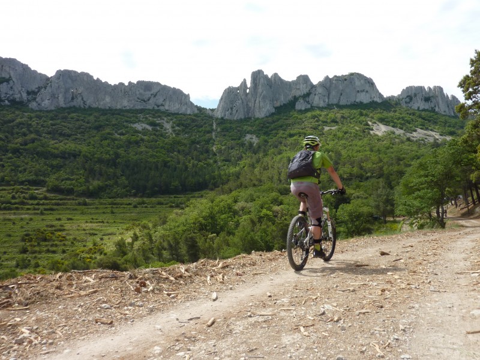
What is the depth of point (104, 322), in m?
3.73
